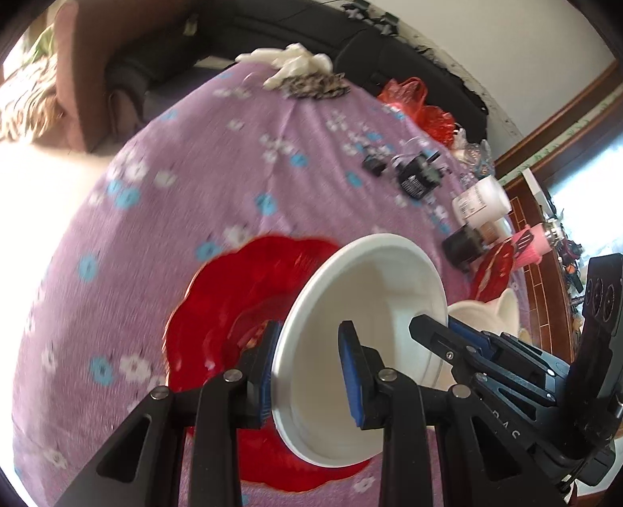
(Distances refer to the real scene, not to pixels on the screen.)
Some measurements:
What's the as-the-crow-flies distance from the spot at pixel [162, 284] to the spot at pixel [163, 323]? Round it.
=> About 3 cm apart.
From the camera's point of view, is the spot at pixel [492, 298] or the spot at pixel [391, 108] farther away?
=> That would be the spot at pixel [391, 108].
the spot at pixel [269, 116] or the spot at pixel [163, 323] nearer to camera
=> The spot at pixel [163, 323], it seems.
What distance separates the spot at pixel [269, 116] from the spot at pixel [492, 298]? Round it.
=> About 48 cm apart.
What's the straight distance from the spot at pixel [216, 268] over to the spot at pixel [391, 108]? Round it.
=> Roughly 56 cm in a straight line.
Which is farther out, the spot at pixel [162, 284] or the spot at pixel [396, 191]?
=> The spot at pixel [396, 191].
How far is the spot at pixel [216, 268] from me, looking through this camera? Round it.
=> Around 17 cm.
